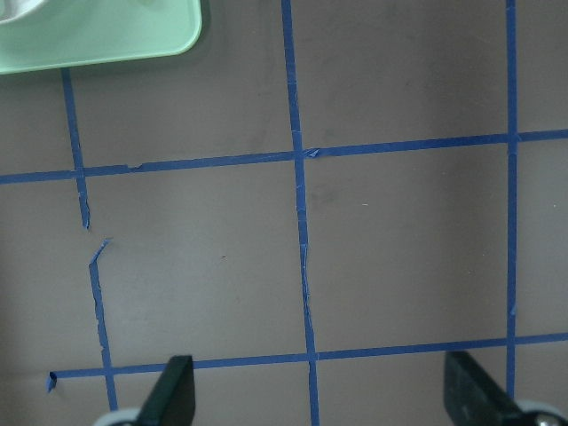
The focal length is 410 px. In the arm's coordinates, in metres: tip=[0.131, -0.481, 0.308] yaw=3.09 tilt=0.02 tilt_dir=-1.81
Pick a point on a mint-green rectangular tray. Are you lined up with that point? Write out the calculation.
Mint-green rectangular tray: at (69, 33)
Spot straight below the gripper: (297, 243)
Gap right in the picture ≈ -0.237 m
Gap up in the picture ≈ 0.233 m
Picture right, in the arm's axes = (cos(yaw), sin(yaw)) = (cos(3.09), sin(3.09)) = (-0.999, 0.052)
Picture up, in the arm's axes = (-sin(yaw), cos(yaw)) = (-0.052, -0.999)
Move = gap right × picture right + gap up × picture up = -0.237 × (-0.999, 0.052) + 0.233 × (-0.052, -0.999) = (0.225, -0.245) m
New position = tip + move = (0.131, -0.481) + (0.225, -0.245) = (0.356, -0.726) m
Length of the move = √(0.225² + (-0.245)²) = 0.333 m
Lined up (within 0.02 m)? 0.333 ≥ 0.02, so no
